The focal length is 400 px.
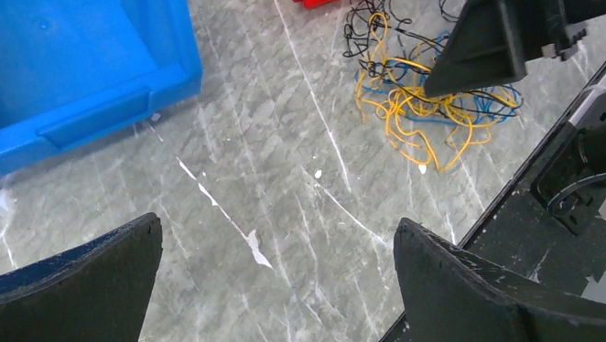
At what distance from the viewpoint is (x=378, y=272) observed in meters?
0.334

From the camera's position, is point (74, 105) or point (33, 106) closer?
point (74, 105)

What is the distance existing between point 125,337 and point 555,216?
423 millimetres

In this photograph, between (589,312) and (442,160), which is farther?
(442,160)

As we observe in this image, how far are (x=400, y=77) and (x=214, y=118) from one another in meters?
0.196

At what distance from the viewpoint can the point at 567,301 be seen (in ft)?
0.244

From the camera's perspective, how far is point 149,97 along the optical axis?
0.269 m

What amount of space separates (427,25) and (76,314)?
44.6 cm

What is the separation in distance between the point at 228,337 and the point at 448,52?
0.267 meters

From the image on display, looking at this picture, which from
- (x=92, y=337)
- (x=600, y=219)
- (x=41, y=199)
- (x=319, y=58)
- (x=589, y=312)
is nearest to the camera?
(x=589, y=312)

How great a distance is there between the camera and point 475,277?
89mm

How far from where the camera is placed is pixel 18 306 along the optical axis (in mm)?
69

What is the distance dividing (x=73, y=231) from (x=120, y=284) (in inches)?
7.80

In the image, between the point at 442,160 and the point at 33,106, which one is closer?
the point at 33,106

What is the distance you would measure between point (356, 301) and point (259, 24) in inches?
10.43

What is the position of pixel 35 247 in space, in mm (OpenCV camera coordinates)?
(-184, 52, 263)

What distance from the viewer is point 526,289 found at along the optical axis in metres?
0.082

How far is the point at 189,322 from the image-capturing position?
0.278 metres

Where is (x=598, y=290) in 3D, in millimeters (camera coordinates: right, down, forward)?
(293, 119, 393)

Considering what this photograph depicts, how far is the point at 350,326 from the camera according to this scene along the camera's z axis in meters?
0.313

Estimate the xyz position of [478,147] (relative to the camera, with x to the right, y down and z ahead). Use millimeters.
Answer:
(180, -24, 409)

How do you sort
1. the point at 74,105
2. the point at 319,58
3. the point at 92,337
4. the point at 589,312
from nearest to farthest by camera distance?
the point at 589,312
the point at 92,337
the point at 74,105
the point at 319,58

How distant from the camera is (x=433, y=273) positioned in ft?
0.348
